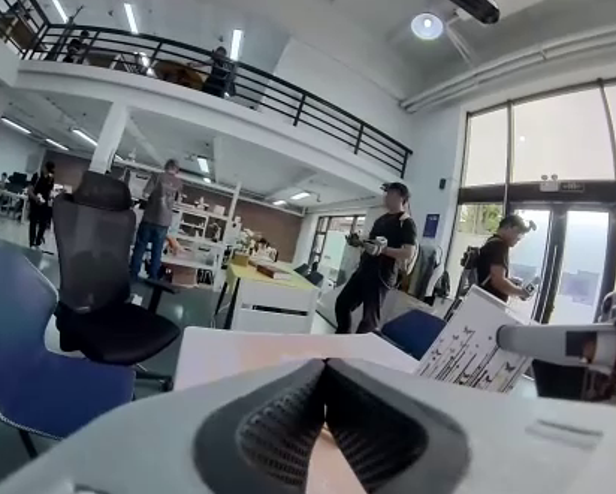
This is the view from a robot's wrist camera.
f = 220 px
The camera is separated from the card located at <476, 343> by 0.17 m.
Comparing how far the surface at <417, 135> and the surface at <181, 355> are from the camera, the nearer is the surface at <181, 355>.
From the lens, the surface at <217, 318> is about 2.52 m away.
Looking at the surface at <386, 267> and the surface at <512, 110>, the one further back is the surface at <512, 110>.
The surface at <199, 310> has a depth from the camera of 2.68 m.
From the lens, the surface at <195, 98> is about 2.71 m away.
